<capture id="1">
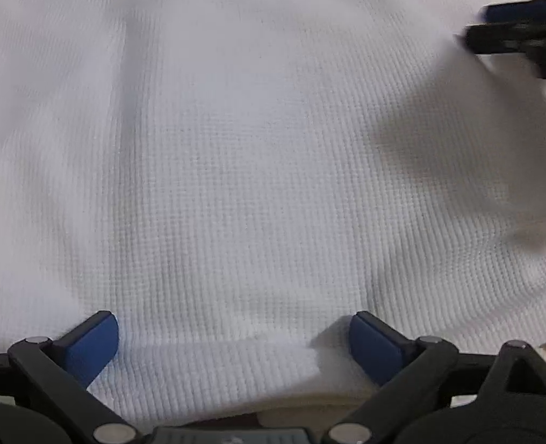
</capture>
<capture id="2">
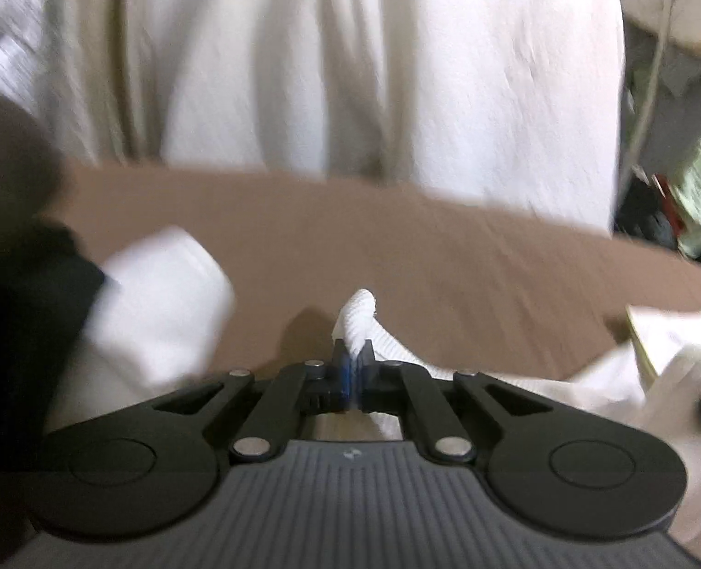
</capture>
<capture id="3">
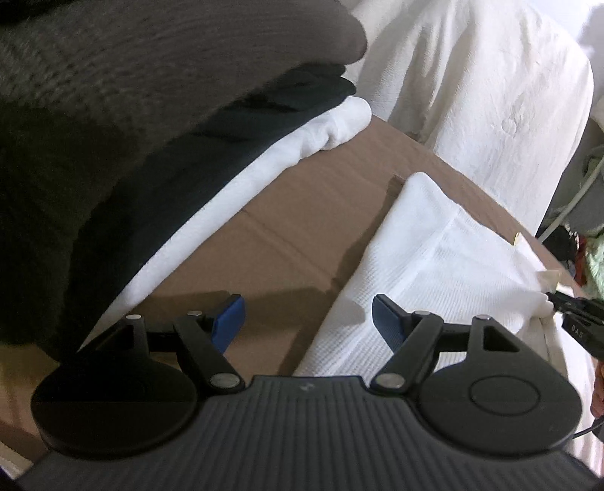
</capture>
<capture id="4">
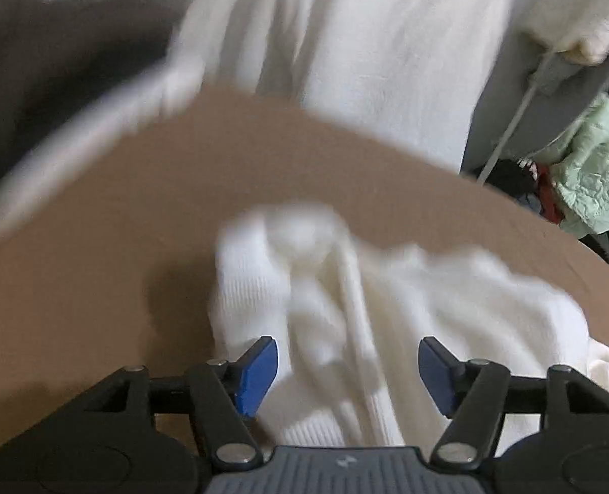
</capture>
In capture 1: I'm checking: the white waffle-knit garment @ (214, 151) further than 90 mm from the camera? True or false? true
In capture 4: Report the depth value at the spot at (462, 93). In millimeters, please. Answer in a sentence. The distance from the camera to the spot at (462, 93) is 806 mm.
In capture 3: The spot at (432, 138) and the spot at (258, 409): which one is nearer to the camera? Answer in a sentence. Of the spot at (432, 138) and the spot at (258, 409), the shallower in depth is the spot at (258, 409).
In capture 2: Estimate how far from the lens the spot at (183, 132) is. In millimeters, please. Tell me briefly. The scene depth at the spot at (183, 132) is 504 mm.
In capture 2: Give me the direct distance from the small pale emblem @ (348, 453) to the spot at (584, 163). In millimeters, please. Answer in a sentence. Between the small pale emblem @ (348, 453) and the spot at (584, 163), the distance is 601 mm.
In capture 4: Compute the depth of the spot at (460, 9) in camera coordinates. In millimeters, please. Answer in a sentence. Relative to the camera, the spot at (460, 9) sits at a depth of 719 mm.
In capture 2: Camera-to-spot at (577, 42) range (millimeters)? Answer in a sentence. The camera sees the spot at (577, 42) at a depth of 351 mm.
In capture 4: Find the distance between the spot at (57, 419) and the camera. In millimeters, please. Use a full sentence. The distance from the camera to the spot at (57, 419) comes out to 66 mm.
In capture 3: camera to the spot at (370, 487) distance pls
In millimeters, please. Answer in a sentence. Seen from the camera, the spot at (370, 487) lies at a depth of 35 mm.
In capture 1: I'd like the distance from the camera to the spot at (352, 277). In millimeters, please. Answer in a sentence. The distance between the lens and the spot at (352, 277) is 152 mm.
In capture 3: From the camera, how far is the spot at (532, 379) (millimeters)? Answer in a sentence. Seen from the camera, the spot at (532, 379) lies at a depth of 52 mm.
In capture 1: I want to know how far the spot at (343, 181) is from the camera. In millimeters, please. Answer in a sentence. Looking through the camera, the spot at (343, 181) is about 166 mm away.
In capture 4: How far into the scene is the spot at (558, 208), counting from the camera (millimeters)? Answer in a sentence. The range from the camera to the spot at (558, 208) is 988 mm.
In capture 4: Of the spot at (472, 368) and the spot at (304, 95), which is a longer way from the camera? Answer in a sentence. Of the spot at (472, 368) and the spot at (304, 95), the one farther from the camera is the spot at (304, 95).
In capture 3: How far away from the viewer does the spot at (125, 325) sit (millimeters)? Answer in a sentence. Along the camera's viewing axis, the spot at (125, 325) is 84 mm out.
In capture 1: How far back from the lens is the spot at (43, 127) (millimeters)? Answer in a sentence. Measured from the camera, the spot at (43, 127) is 163 mm away.
